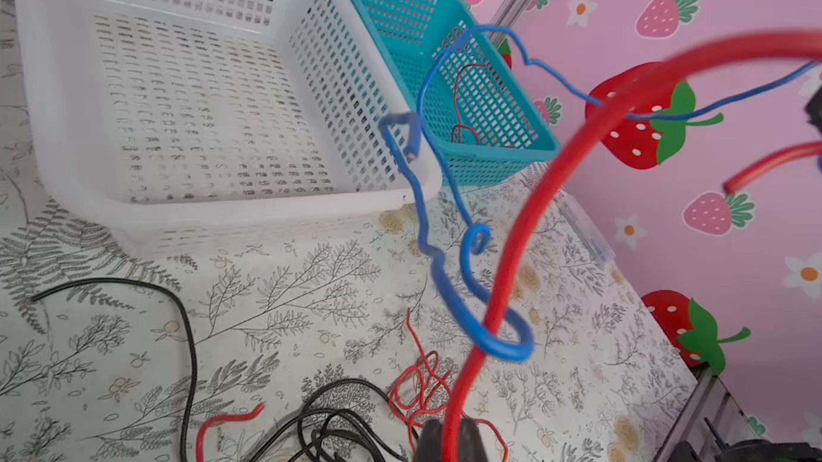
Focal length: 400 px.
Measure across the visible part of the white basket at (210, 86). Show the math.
Physical span ≈ 28.8 cm
Edges: (22, 57), (360, 18)
Span in the image = √((360 - 22)² + (57 - 18)²) = 340 px
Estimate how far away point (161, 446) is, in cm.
24.1
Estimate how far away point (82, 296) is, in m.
0.259
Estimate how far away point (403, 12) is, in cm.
65.2
